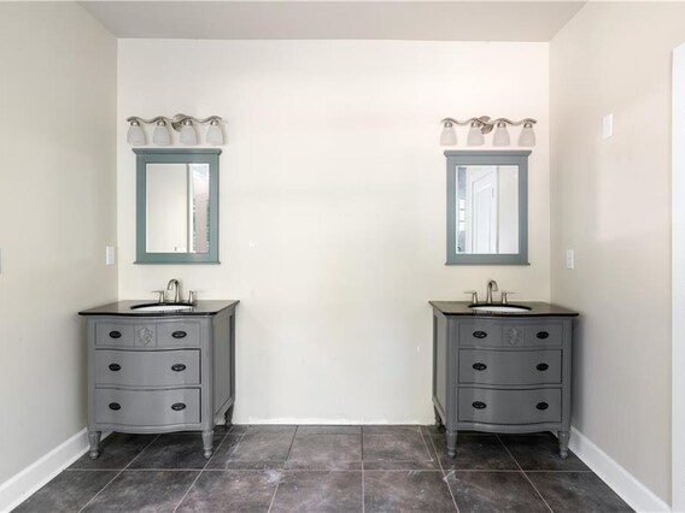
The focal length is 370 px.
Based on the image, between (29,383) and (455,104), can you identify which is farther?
(455,104)

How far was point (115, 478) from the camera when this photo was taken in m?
2.04

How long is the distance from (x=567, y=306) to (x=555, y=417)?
27.4 inches

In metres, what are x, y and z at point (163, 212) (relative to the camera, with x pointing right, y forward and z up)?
(-1.28, 2.66, 0.32)

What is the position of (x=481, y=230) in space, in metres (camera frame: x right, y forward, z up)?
(1.00, 2.57, 0.19)

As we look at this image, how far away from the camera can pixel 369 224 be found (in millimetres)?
2606

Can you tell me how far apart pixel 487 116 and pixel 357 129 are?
936 mm

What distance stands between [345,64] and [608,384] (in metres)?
2.61

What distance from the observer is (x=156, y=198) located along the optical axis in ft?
8.73

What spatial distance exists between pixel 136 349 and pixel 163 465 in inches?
27.1

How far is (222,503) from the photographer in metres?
1.81

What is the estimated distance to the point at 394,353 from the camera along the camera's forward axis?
2.60 meters

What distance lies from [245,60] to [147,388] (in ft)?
7.41

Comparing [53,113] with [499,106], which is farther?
[499,106]

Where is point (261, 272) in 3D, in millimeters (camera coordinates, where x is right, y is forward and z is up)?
(-579, 2641, -116)

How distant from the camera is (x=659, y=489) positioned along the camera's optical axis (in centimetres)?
161

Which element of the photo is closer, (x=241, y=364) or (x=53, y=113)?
(x=53, y=113)

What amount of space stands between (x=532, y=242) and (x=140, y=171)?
2.84 meters

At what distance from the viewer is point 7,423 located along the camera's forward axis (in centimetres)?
185

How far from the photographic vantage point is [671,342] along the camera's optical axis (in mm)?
1552

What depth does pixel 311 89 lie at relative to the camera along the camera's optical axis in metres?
2.62
